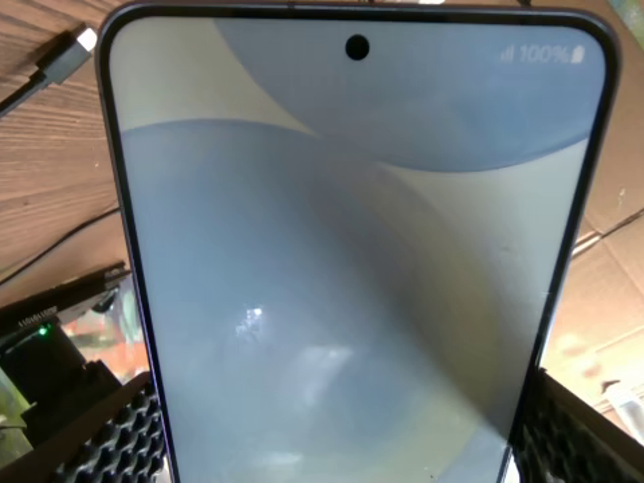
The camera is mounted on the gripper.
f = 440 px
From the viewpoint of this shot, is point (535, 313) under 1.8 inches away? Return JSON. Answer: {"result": false}
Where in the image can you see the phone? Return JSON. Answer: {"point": [354, 270]}
